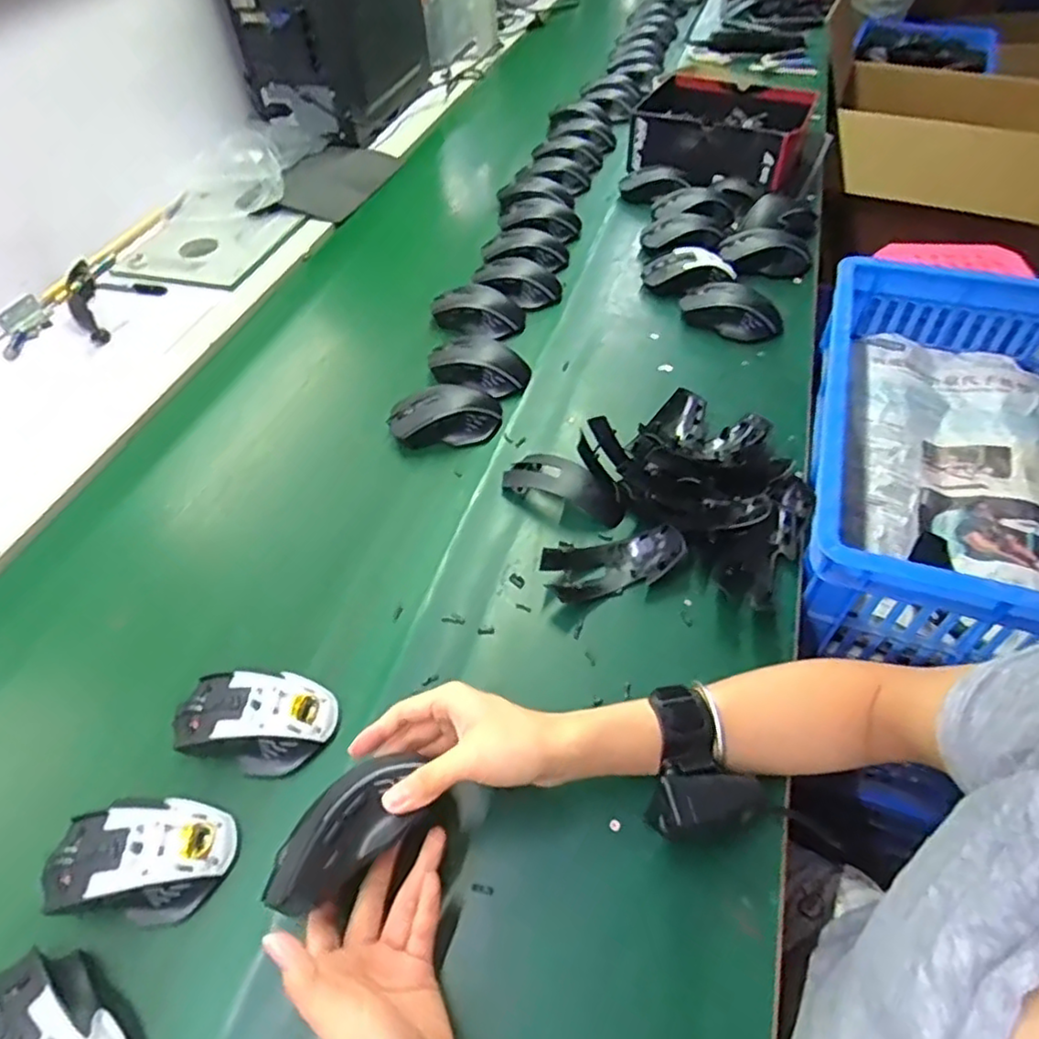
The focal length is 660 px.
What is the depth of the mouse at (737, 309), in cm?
78.7
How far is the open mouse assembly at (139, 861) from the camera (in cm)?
43.3
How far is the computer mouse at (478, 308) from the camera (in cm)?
81.6
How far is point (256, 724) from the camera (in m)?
0.47
